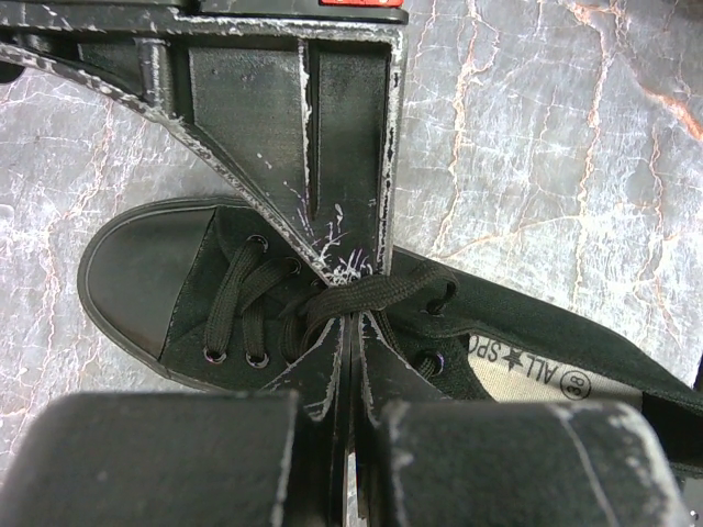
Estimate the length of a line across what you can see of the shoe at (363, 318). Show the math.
True size ≈ 22.7 cm
Edges: (79, 269), (665, 370)
Apparent size = √((665 − 79)² + (370 − 269)²) = 595 px
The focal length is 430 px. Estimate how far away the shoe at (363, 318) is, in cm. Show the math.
Distance from the camera = focal length × true size ÷ apparent size = 430 × 22.7 ÷ 595 = 16.4 cm
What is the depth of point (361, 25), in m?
0.092
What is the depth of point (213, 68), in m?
0.105
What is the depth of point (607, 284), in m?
0.211
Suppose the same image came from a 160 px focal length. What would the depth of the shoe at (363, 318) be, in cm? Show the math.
Distance from the camera = focal length × true size ÷ apparent size = 160 × 22.7 ÷ 595 = 6.1 cm
